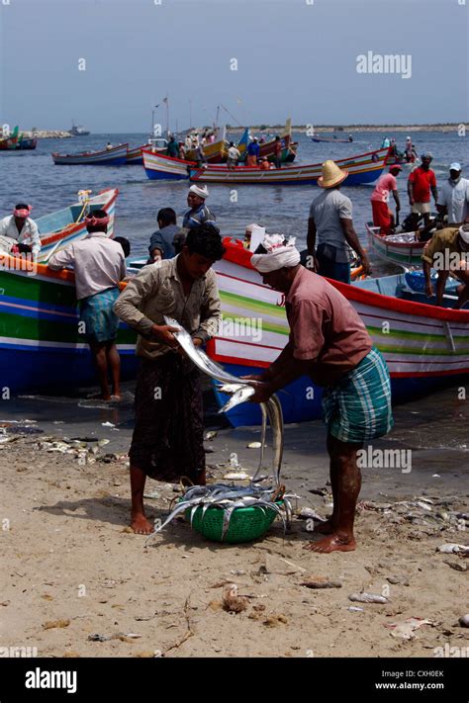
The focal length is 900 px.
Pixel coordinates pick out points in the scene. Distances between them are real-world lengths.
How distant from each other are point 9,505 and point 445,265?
5.68m

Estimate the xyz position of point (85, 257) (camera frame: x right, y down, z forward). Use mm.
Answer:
(-1422, -897, 8609)

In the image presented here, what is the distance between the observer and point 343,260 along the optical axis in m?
8.86

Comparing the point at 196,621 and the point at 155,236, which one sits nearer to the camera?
the point at 196,621

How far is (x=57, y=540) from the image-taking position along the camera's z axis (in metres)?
5.09

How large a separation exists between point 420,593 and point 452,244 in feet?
18.4

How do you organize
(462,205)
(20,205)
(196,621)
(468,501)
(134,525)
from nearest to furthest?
(196,621)
(134,525)
(468,501)
(20,205)
(462,205)

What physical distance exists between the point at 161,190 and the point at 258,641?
3757 centimetres

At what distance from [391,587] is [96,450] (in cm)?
332

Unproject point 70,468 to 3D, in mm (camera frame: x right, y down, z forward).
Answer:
(-1202, 857, 6617)

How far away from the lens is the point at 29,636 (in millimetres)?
3975

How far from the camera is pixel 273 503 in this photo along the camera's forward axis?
5137mm

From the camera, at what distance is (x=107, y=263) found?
28.2 ft

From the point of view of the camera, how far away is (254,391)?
485 centimetres

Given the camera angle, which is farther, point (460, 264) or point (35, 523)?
point (460, 264)

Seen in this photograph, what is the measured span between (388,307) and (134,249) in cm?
1500

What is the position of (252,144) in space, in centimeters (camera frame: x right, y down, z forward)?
(84, -944, 4116)

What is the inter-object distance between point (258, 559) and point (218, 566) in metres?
0.25

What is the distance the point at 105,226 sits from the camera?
870 cm

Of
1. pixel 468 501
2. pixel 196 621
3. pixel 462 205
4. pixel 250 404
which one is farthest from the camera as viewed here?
pixel 462 205

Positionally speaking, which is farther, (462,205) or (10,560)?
(462,205)

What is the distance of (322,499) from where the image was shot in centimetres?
617

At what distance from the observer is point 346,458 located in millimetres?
5000
